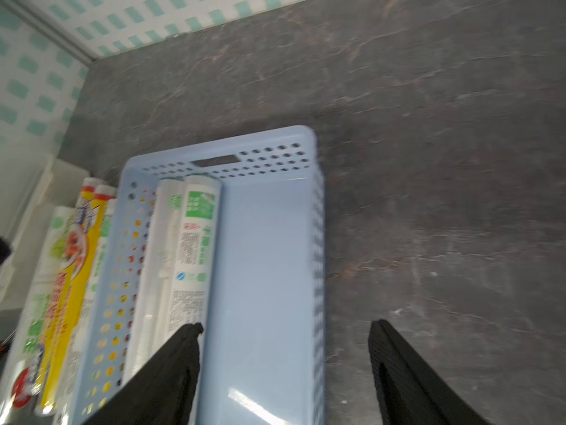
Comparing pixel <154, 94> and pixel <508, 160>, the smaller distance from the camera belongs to pixel <508, 160>.
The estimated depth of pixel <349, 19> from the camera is 332mm.
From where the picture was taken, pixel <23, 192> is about 389mm away.
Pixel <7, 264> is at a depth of 382mm.
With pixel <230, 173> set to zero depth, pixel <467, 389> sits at -105mm.
